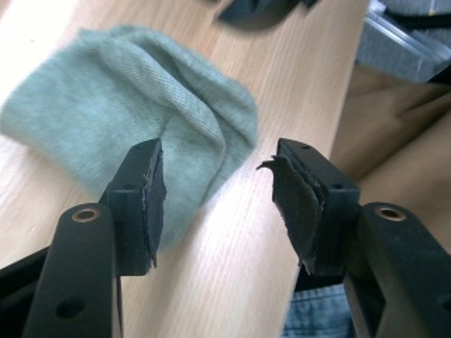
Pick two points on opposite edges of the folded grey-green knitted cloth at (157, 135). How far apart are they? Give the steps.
Physical size: about 9.0 cm
Edges: (50, 58), (223, 182)
Size in the image = sqrt((223 - 50)^2 + (182 - 58)^2) = 213 px
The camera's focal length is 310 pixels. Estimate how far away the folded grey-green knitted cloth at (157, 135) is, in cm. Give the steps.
Depth = focal length * physical size / size in the image = 310 * 9.0 / 213 = 13.1 cm
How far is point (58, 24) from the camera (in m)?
0.144
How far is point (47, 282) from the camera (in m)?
0.053
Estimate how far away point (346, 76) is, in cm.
18.6
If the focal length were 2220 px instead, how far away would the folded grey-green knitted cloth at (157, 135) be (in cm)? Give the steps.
Depth = focal length * physical size / size in the image = 2220 * 9.0 / 213 = 93.8 cm
